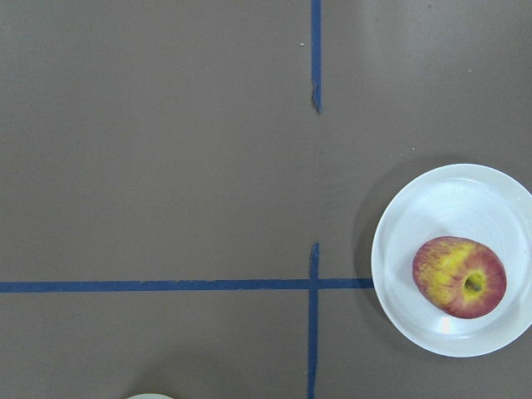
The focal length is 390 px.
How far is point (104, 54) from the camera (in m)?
0.357
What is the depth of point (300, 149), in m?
0.365
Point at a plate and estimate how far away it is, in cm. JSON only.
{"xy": [475, 203], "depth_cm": 36.2}
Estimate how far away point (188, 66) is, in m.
0.361
